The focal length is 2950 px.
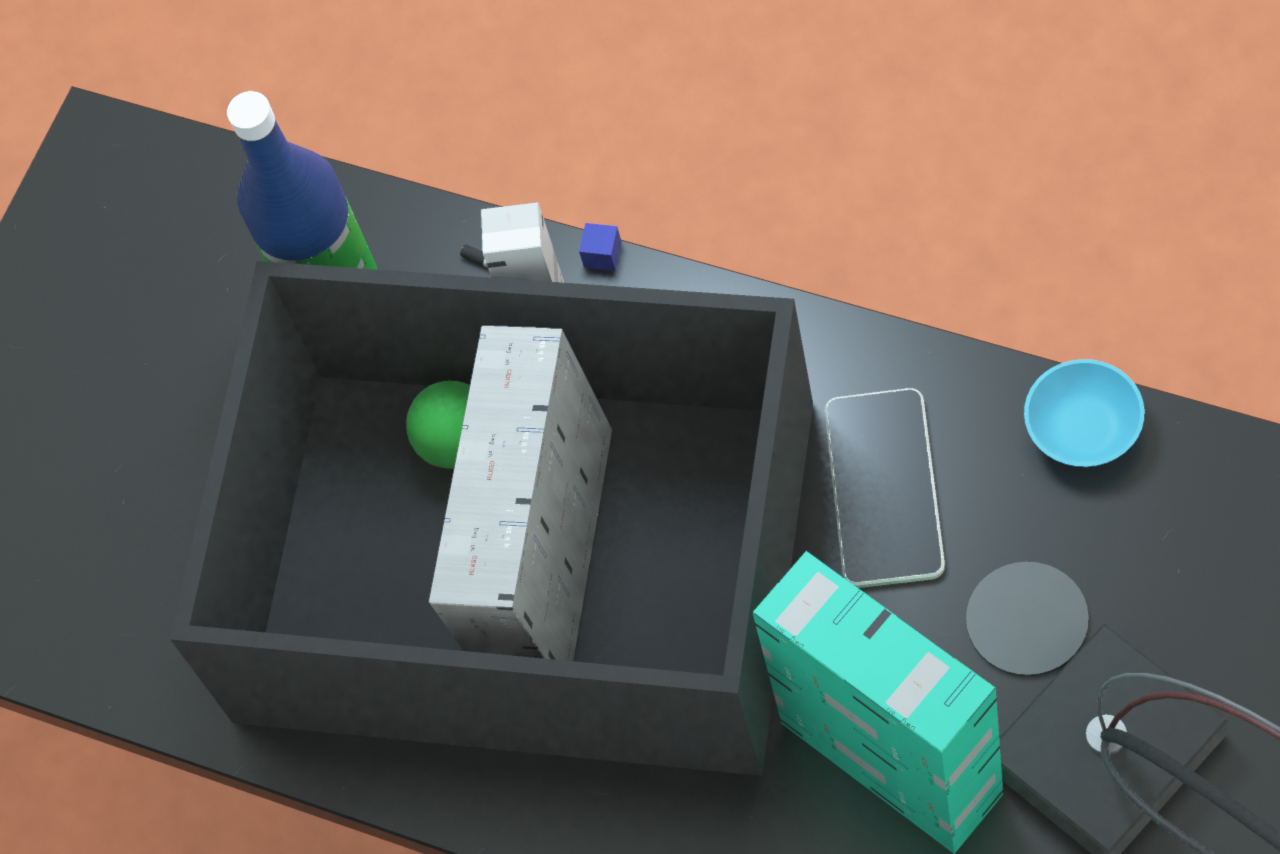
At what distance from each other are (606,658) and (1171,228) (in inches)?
46.08

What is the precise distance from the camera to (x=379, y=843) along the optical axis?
115.77 inches

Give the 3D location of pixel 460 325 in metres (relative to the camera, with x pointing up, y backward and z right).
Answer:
(0.075, -2.196, -0.133)

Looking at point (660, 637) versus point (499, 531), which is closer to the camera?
point (499, 531)

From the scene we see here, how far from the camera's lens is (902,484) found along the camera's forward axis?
86.83 inches

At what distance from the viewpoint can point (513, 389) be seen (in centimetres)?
210.0

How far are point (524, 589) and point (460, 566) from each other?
0.047m

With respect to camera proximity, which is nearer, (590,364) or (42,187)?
(590,364)

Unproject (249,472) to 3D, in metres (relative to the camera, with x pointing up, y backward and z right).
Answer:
(-0.033, -2.160, -0.286)

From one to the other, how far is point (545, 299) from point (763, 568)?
0.848ft

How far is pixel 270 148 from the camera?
6.888 feet

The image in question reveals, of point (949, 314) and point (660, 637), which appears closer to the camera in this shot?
point (660, 637)

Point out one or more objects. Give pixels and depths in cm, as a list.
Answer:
- ball (438,422): 221.4 cm
- block (600,246): 230.8 cm

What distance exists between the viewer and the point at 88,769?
118.78 inches

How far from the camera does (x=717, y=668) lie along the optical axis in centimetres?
216.7

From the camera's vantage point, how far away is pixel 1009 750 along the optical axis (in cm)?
207.8

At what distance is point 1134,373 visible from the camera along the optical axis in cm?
305.3

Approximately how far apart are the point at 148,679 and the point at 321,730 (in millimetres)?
145
